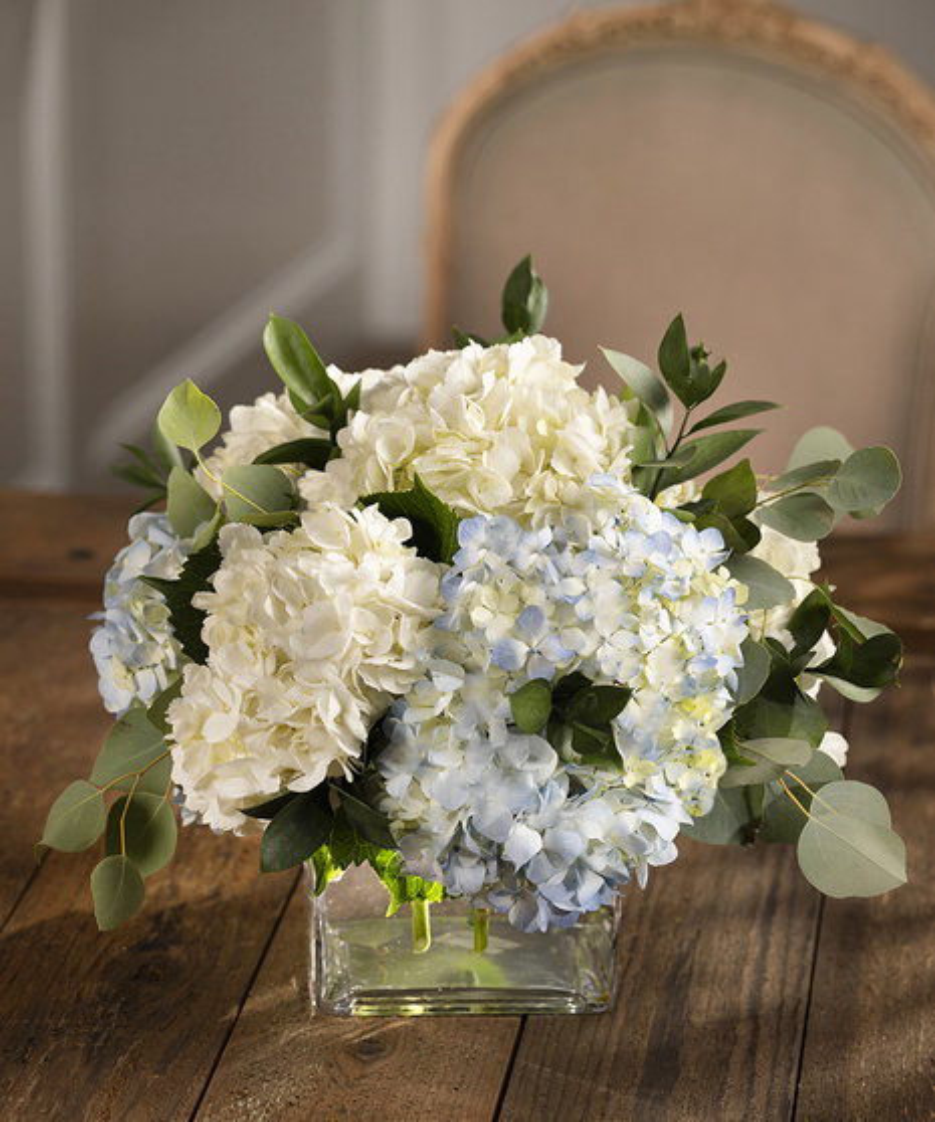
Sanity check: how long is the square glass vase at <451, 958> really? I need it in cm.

Approx. 14.9 cm

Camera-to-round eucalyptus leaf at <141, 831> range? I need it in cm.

Approx. 81.8 cm

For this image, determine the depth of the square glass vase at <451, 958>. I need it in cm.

Approx. 85.9 cm

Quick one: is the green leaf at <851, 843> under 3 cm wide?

No

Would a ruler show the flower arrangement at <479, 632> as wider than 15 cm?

Yes

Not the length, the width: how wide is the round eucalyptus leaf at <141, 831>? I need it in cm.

Approx. 3.2 cm

